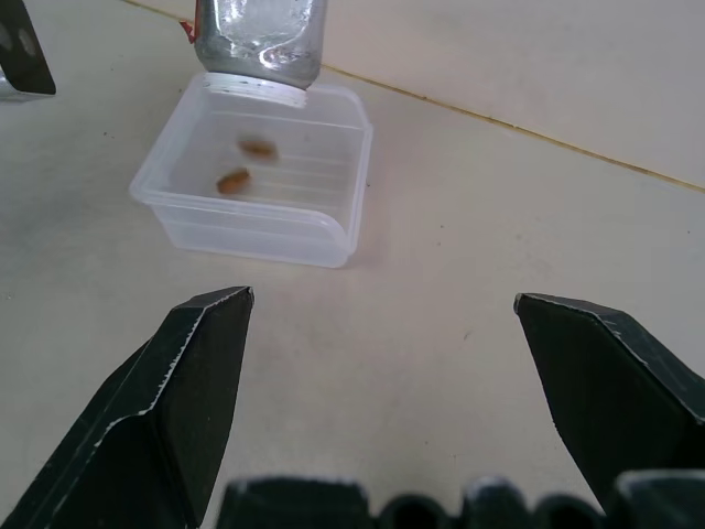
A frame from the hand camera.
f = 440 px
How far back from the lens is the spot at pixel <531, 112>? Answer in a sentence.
The camera's distance to the spot at pixel <531, 112> comes out to 0.325 m.
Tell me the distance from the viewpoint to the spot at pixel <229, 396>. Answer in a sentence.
As far as I can tell, the spot at pixel <229, 396> is 0.085 m from the camera.
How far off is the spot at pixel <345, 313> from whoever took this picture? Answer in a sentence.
The camera depth at the spot at pixel <345, 313> is 0.221 m.
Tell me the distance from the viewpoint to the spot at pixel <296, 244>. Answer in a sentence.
The spot at pixel <296, 244> has a depth from the camera of 0.230 m.
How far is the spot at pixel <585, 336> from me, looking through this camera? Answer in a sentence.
The estimated depth of the spot at pixel <585, 336> from the camera is 0.076 m.
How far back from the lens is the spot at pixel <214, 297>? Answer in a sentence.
Relative to the camera, the spot at pixel <214, 297> sits at a depth of 0.088 m.
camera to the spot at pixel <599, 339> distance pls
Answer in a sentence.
The camera sees the spot at pixel <599, 339> at a depth of 0.072 m.
